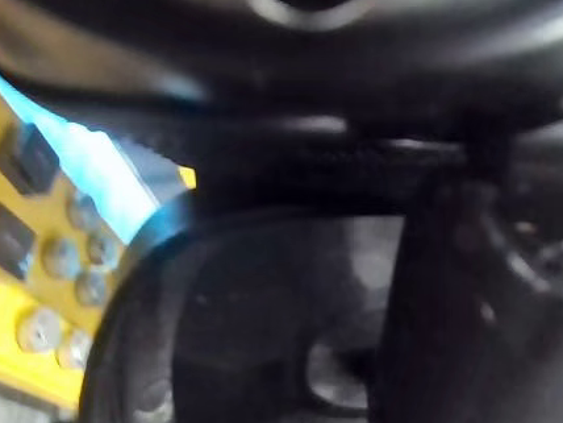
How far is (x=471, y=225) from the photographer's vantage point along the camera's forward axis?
0.156 feet

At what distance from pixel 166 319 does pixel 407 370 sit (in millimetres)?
51

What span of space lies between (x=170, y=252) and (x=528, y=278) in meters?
0.06

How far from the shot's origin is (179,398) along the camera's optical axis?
0.09m

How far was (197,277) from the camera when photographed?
0.08m

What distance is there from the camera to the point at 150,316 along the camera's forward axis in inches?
3.20

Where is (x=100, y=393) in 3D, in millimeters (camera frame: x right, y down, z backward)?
(-35, 36, -76)

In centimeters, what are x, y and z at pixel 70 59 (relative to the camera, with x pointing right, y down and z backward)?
(-2.5, -1.8, -5.1)

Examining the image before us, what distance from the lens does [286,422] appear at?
0.10 metres

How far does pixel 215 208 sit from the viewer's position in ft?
0.25

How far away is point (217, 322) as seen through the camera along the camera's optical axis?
8.6 centimetres

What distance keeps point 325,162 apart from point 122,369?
60 millimetres

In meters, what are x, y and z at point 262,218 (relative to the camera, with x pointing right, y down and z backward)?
(-0.004, 0.001, -0.075)

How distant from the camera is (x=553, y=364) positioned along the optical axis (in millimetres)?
43

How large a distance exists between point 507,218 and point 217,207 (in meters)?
0.05

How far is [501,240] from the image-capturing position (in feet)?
0.15

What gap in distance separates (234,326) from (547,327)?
0.205 ft

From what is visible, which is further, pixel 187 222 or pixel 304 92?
pixel 187 222

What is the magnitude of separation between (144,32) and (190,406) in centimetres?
8.1

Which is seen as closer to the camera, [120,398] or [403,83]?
[403,83]

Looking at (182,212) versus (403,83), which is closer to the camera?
(403,83)
